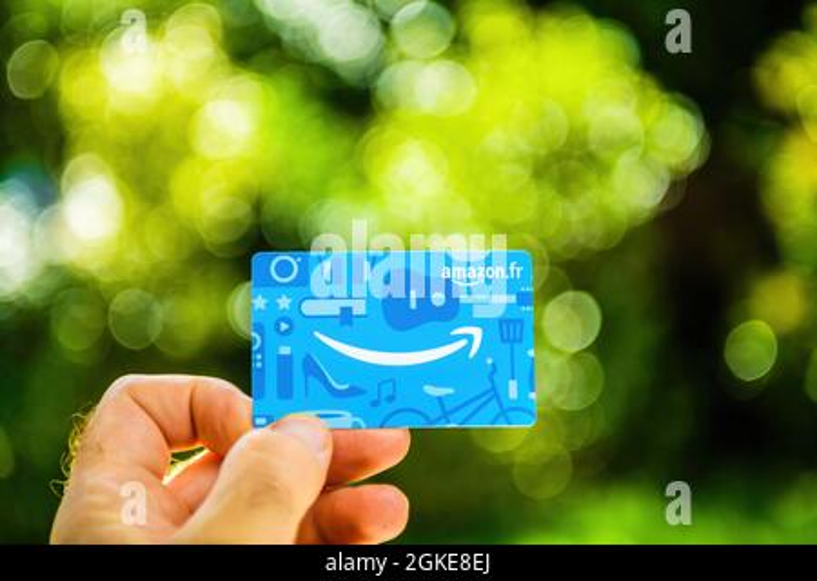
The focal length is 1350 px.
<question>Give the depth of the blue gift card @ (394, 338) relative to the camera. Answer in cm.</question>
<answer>Approx. 41.2 centimeters</answer>
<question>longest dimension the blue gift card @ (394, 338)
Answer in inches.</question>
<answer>Approx. 3.3 inches</answer>
